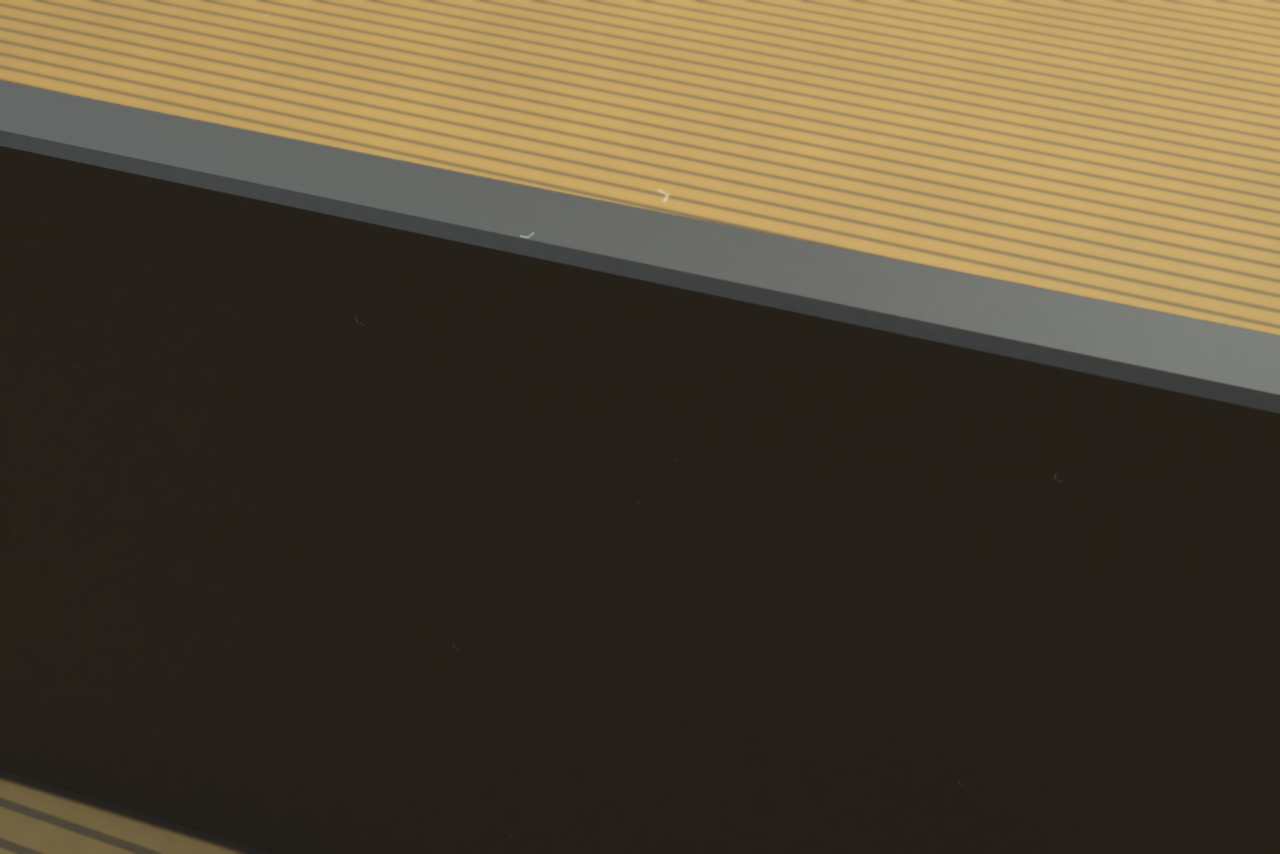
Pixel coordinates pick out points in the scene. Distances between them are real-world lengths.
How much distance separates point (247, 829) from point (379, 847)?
3.4cm

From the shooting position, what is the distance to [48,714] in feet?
0.92

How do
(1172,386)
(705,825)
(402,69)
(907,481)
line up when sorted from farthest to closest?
(402,69), (705,825), (907,481), (1172,386)

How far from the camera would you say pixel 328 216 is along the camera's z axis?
13.6cm

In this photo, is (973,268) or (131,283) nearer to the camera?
(131,283)

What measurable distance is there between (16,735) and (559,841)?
119 mm

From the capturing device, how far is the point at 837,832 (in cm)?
21.2

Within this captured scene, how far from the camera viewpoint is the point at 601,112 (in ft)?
1.80

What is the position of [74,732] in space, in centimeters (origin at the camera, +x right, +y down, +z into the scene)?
(-10.5, 5.7, 28.6)

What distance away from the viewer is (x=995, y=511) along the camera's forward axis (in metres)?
0.14

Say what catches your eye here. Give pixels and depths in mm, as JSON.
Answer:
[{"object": "laptop", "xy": [604, 523], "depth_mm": 164}]

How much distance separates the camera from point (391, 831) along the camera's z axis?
274 mm

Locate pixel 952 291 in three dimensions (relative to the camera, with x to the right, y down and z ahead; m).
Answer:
(0.026, -0.011, 0.126)

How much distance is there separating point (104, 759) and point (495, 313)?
0.19 meters

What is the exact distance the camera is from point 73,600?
23.1cm

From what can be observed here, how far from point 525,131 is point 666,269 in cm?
42.1

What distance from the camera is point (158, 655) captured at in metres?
0.24

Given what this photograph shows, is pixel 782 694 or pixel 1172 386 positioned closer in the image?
pixel 1172 386
